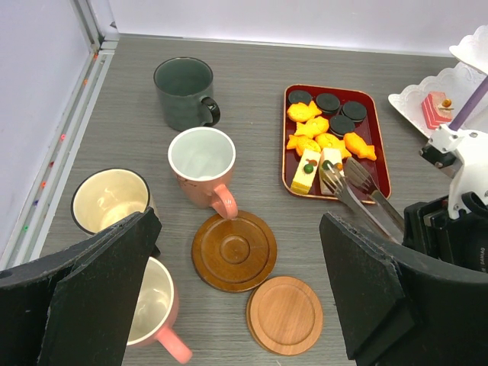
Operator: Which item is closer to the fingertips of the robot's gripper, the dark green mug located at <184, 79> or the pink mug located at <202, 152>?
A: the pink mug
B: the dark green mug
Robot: A
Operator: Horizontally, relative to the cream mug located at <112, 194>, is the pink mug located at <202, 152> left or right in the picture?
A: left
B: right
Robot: B
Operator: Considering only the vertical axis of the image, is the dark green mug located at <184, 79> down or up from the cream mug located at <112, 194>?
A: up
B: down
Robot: A
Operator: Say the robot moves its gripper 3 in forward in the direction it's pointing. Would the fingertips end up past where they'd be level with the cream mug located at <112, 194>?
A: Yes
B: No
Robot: B
